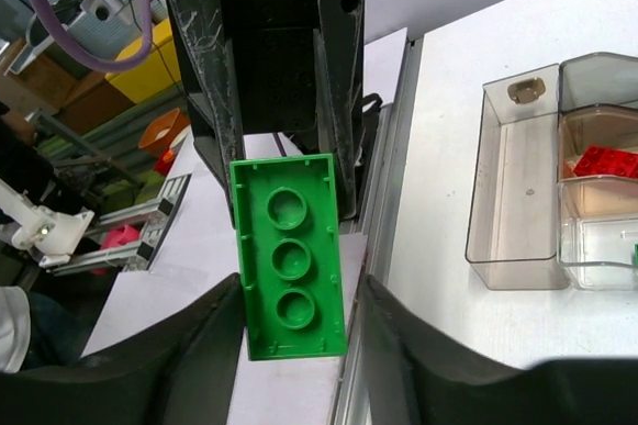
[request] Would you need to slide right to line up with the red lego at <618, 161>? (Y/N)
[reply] Y
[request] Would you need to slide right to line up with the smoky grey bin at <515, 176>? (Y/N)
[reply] Y
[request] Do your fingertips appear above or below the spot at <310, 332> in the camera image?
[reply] above
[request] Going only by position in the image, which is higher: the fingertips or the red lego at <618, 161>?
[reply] the red lego at <618, 161>
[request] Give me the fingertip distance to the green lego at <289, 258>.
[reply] 1.5 cm
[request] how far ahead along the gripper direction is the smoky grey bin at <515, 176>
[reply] 27.4 cm
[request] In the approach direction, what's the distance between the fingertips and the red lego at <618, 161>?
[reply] 22.2 cm
